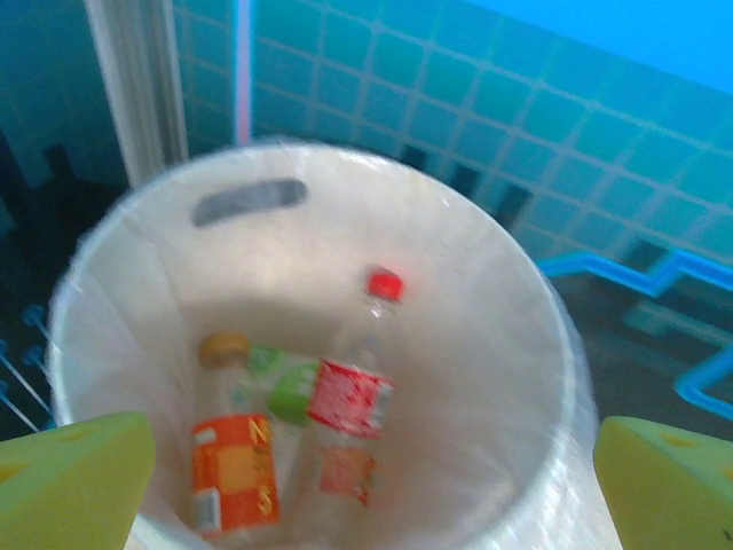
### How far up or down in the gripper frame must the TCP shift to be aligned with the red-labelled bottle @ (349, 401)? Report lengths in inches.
down 6.5

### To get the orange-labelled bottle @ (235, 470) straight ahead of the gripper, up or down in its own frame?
down

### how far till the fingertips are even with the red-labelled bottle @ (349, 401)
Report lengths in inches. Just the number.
7.4

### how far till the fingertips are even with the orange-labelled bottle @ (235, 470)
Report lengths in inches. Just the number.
5.6

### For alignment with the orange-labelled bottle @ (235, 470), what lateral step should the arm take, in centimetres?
left 9.4

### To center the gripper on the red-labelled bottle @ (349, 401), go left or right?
left

